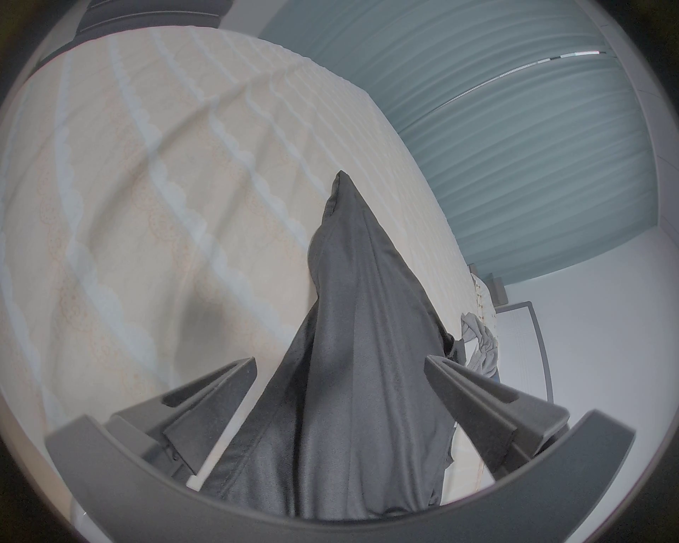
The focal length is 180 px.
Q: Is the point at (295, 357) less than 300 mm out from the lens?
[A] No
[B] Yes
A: [B] Yes
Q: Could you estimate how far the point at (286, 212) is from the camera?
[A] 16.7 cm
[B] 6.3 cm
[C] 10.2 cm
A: [A] 16.7 cm
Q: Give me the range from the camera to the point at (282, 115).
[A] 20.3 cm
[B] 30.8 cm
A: [A] 20.3 cm
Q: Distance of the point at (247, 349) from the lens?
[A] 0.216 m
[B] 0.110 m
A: [B] 0.110 m
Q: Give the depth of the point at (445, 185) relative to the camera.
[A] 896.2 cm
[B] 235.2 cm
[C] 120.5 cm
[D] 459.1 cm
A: [C] 120.5 cm
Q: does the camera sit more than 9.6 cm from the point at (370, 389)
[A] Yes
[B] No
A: [A] Yes
